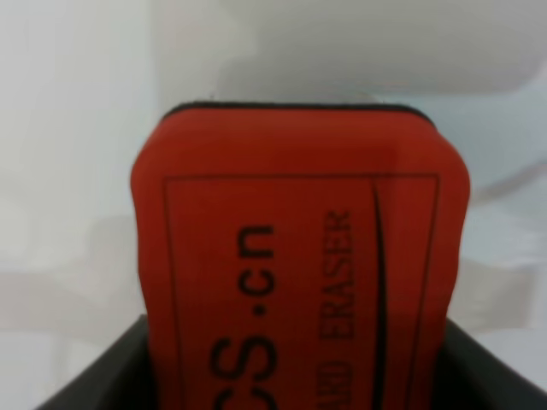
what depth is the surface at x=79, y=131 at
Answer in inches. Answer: 6.6 in
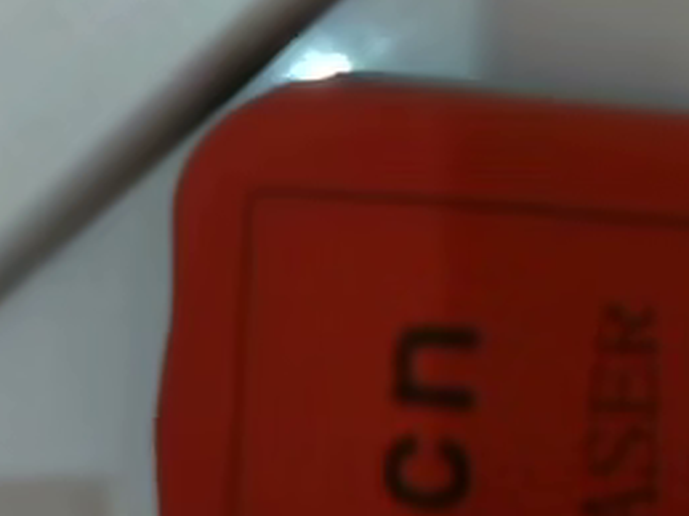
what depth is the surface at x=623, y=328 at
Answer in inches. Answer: 4.8 in
